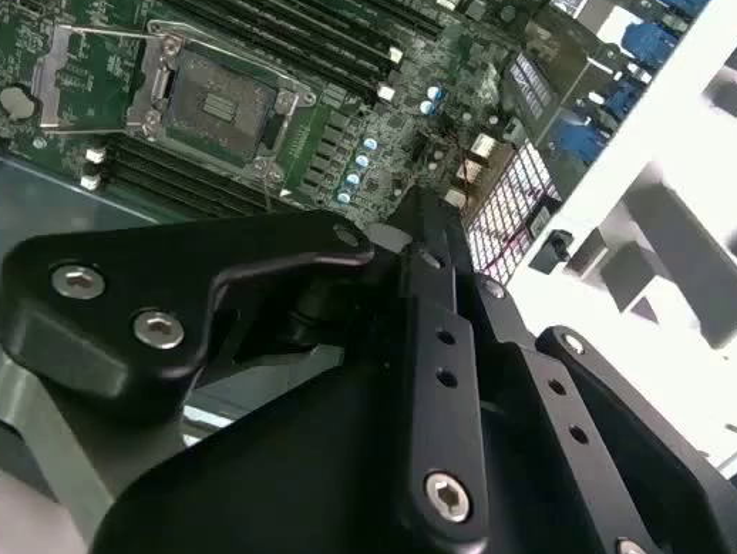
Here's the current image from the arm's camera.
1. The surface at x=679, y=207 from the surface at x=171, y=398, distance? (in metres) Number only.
0.354
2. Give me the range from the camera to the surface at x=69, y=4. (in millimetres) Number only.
314
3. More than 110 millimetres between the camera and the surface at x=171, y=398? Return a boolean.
false
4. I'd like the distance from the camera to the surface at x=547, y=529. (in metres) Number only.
0.073
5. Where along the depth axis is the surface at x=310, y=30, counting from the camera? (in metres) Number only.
0.312
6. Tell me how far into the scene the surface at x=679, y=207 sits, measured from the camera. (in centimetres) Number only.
34.2
